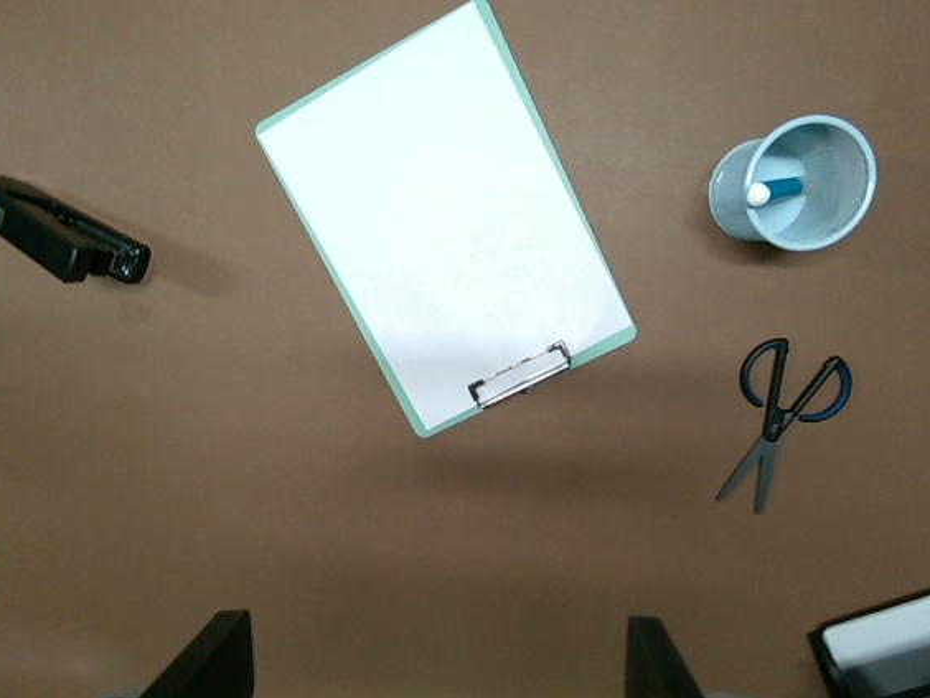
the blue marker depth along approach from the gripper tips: 28.0 cm
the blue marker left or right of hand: Right
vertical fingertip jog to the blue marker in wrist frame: 16.2 cm up
